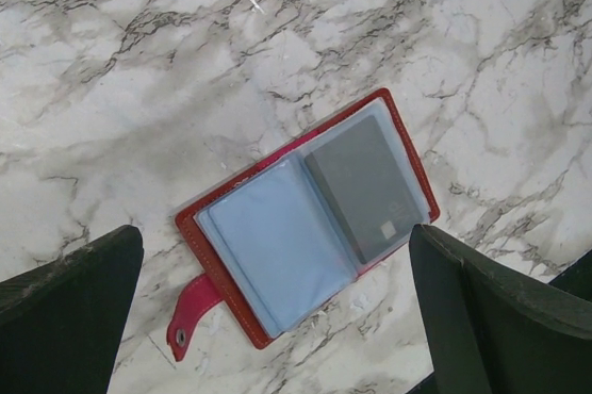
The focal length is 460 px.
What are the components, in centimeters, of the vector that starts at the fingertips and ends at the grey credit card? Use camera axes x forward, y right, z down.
(14.2, 4.1, -2.4)
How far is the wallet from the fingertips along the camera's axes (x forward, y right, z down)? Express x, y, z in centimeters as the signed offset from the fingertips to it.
(13.7, 1.5, 0.5)
